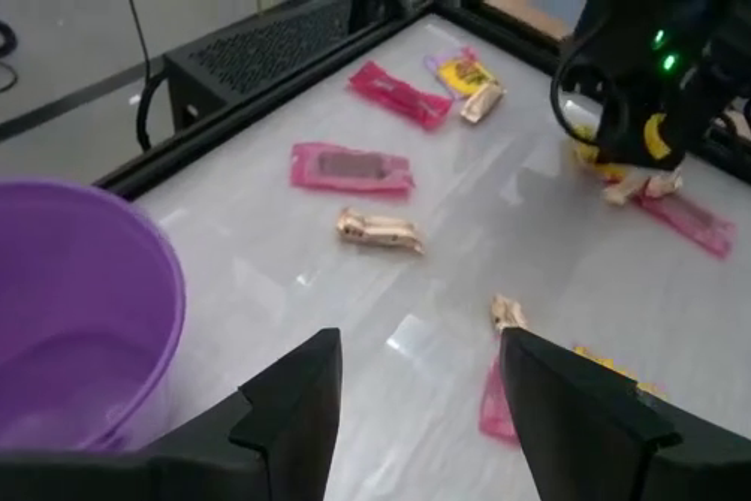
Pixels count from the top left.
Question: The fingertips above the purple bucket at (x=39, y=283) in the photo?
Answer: No.

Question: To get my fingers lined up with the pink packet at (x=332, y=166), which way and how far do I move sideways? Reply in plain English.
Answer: Roughly 0.052 metres to the left.

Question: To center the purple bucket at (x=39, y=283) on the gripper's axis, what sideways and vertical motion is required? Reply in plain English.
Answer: Shift 0.197 metres to the left and 0.040 metres down.

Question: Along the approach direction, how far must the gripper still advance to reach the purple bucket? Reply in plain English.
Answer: Roughly 0.150 metres.

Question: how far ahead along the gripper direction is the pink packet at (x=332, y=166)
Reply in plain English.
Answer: About 0.352 metres, forward only.

